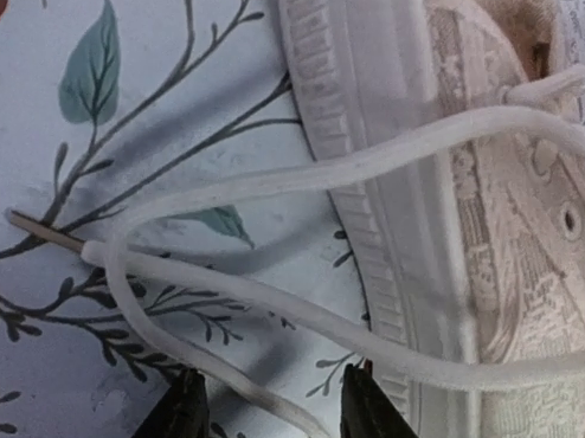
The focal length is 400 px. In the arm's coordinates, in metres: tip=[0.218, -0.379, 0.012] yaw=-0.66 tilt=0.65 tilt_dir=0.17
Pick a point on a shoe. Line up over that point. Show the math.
Shoe: pixel (419, 17)
Where the gripper would land: (256, 371)
Offset right in the image ~ 0.016 m
Offset up in the image ~ 0.083 m
Image right, in the arm's axes = (cos(yaw), sin(yaw)) = (cos(-0.66), sin(-0.66)) = (0.790, -0.613)
Image up, in the arm's axes = (-sin(yaw), cos(yaw)) = (0.613, 0.790)
Move = offset right * image right + offset up * image up = 0.016 * (0.790, -0.613) + 0.083 * (0.613, 0.790) = (0.064, 0.056) m
Goal = tip + move = (0.218, -0.379) + (0.064, 0.056) = (0.282, -0.323) m
Length of the move = sqrt(0.064**2 + 0.056**2) = 0.085 m
Lined up before moving (within 0.02 m)? 0.085 >= 0.02, so no
